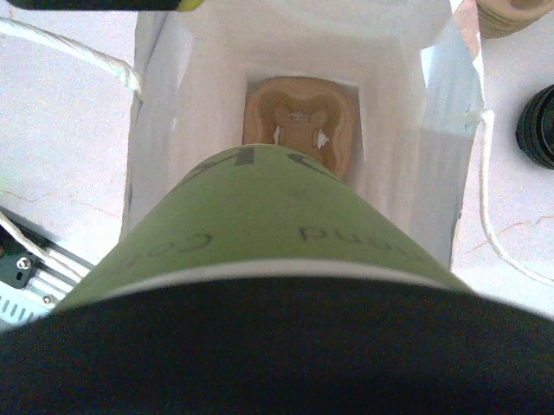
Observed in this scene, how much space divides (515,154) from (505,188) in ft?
0.124

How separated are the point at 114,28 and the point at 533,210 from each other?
20.00 inches

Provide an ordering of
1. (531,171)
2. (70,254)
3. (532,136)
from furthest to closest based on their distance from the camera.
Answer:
1. (70,254)
2. (531,171)
3. (532,136)

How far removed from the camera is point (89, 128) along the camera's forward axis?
0.388 metres

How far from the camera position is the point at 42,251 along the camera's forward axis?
399 millimetres

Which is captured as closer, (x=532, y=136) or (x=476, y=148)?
(x=532, y=136)

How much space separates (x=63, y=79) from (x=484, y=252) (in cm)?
51.6

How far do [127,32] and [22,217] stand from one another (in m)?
0.250

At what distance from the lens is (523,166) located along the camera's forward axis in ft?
1.211

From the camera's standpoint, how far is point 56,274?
0.405 meters

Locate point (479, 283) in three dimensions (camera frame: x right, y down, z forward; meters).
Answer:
(0.233, 0.086, 0.384)

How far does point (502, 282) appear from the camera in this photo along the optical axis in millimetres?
383

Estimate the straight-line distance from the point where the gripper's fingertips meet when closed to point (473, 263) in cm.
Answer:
36.6

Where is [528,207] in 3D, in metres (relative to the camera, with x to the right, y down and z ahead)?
(0.281, 0.000, 0.373)

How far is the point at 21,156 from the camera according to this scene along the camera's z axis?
15.56 inches

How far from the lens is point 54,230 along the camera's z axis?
0.402m

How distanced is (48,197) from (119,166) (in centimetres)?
9.6

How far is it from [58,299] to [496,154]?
53.4cm

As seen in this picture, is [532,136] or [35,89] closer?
[532,136]

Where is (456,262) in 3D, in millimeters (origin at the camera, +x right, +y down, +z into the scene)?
(206, 62, 383)

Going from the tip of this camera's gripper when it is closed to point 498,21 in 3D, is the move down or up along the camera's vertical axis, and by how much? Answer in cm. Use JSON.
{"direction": "up", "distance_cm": 19.6}

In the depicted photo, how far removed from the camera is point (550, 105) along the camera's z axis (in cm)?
33.1

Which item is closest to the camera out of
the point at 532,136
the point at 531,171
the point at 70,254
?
the point at 532,136

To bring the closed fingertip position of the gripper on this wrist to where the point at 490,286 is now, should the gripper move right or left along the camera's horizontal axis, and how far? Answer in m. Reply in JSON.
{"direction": "right", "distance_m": 0.244}

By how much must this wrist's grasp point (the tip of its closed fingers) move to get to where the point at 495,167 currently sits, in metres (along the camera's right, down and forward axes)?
(0.241, -0.078, 0.277)

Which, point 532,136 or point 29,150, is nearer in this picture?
point 532,136

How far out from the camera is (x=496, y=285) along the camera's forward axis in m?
0.384
